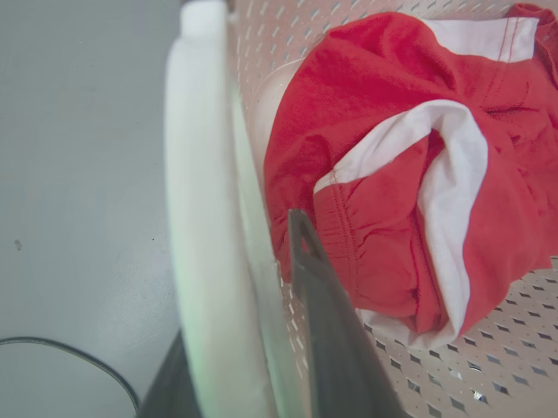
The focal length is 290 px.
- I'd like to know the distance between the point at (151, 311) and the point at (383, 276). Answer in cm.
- 32.9 centimetres
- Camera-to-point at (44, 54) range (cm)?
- 35.6 centimetres
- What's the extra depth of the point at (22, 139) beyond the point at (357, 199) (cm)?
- 17.8 centimetres
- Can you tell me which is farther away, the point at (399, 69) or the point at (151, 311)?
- the point at (151, 311)
